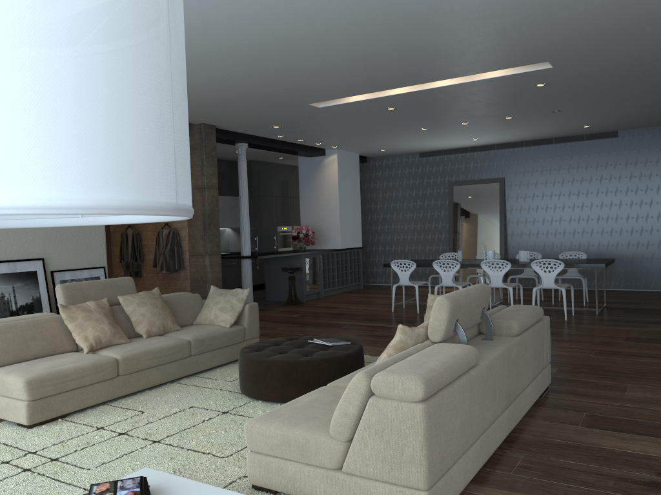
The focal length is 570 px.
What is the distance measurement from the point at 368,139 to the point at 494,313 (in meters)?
6.97

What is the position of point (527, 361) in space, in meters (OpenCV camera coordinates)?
(1.34, 0.77, 3.89)

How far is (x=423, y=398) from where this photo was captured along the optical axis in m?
2.40

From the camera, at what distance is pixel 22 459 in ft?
11.3

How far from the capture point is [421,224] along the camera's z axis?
12860 mm

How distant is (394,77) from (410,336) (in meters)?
3.98

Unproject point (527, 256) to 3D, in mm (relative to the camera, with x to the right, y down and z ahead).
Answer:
(3053, 135, 8863)

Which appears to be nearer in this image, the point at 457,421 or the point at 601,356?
the point at 457,421

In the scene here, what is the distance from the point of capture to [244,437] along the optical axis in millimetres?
3670

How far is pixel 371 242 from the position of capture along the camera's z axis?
13.5 meters

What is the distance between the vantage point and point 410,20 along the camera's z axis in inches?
181

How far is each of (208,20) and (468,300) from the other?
9.65 ft

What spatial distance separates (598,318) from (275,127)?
5489mm

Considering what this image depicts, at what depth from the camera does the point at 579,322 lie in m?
7.50

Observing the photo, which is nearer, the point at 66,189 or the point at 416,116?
the point at 66,189

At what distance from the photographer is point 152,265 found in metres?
9.41

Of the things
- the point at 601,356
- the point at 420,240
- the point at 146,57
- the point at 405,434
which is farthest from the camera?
the point at 420,240

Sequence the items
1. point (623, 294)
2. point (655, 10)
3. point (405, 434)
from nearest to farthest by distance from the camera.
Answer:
point (405, 434) → point (655, 10) → point (623, 294)

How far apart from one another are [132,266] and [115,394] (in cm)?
524

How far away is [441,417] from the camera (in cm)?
253

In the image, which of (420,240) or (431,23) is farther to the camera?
(420,240)

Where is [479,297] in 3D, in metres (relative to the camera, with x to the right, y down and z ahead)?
(0.93, 0.31, 3.55)

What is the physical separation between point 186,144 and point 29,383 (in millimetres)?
3779
